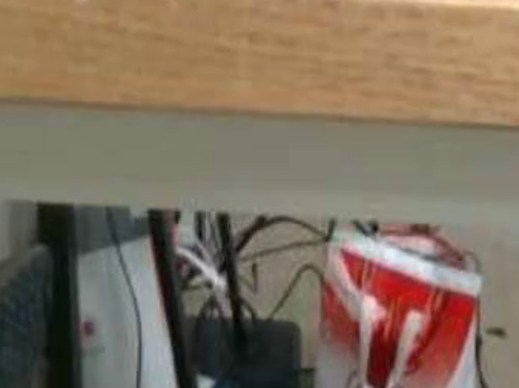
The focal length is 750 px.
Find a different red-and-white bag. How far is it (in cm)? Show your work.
Pixel: (398, 307)
Edges: (319, 347), (475, 360)
Apparent size = sqrt((475 - 319)^2 + (360 - 347)^2) = 157 px
Actual size: about 29.4 cm
Distance = focal length * actual size / apparent size = 750 * 29.4 / 157 = 140.4 cm
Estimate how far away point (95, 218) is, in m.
1.16
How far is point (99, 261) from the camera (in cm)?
114.4
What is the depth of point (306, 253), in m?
2.27
